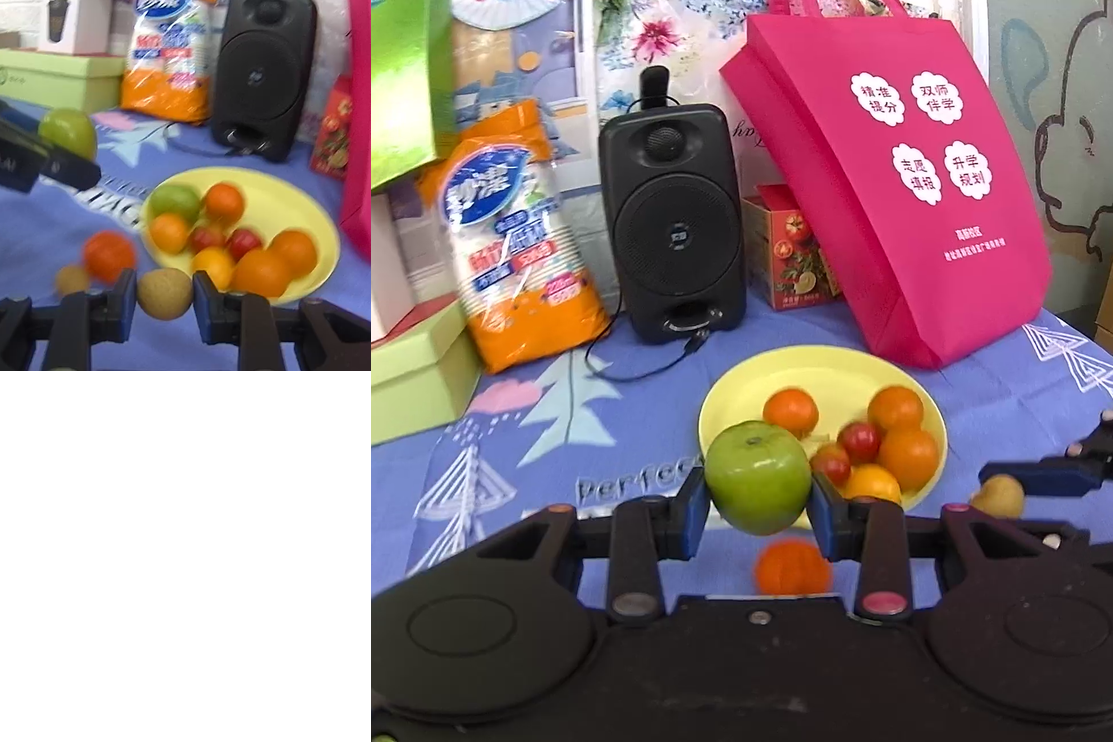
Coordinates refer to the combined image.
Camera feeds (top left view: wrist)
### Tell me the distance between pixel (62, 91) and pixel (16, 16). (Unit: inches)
Close to 15.6 inches.

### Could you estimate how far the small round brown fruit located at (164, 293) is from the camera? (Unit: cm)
Its depth is about 12.2 centimetres.

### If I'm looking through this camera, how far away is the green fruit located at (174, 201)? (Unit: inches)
11.8 inches or so.

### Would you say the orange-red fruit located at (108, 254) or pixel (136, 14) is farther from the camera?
The farther one is pixel (136, 14).

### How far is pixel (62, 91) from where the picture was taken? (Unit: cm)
I'd estimate 51.6 centimetres.

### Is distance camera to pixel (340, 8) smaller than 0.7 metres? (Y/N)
Y.

